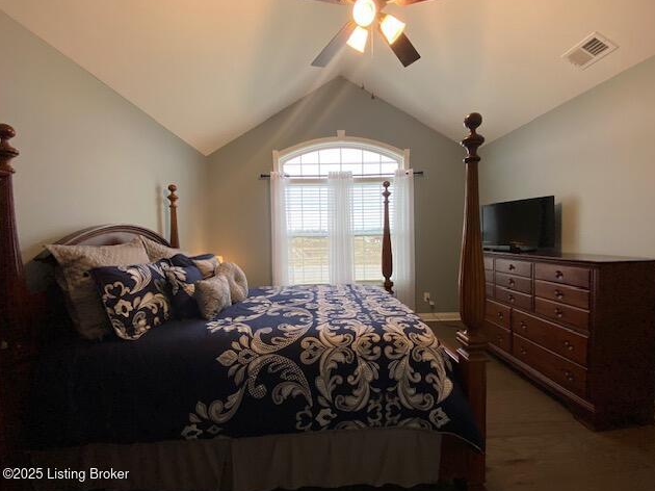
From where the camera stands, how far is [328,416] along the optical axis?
119cm

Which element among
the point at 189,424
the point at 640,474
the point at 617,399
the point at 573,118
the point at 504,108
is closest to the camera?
the point at 189,424

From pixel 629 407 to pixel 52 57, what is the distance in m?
3.95

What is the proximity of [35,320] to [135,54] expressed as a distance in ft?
5.66

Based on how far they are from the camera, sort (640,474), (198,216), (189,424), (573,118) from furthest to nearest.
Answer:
(198,216) > (573,118) > (640,474) > (189,424)

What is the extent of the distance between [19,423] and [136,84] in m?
2.15

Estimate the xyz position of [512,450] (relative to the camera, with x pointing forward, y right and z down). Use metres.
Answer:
(1.59, 1.04, 1.16)

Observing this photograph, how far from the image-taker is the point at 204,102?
2713mm

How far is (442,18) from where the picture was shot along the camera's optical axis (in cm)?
222

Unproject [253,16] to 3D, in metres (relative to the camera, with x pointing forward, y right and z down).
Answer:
(2.13, -0.55, -1.70)

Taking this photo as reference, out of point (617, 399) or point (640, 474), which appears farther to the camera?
point (617, 399)

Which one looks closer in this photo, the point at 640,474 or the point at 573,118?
the point at 640,474

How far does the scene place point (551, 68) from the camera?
7.34ft

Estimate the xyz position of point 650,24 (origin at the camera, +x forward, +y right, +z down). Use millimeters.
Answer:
(1664, 1900, -1298)

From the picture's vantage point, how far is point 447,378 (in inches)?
48.0

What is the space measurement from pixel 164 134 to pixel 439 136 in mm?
3301

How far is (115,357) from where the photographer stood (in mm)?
1197

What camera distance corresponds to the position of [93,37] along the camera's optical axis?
5.49ft

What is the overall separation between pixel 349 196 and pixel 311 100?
137 centimetres

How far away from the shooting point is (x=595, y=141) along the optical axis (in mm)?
2211

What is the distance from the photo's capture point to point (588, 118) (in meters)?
2.26

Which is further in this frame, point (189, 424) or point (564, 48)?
point (564, 48)

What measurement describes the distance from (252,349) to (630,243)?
2592 mm
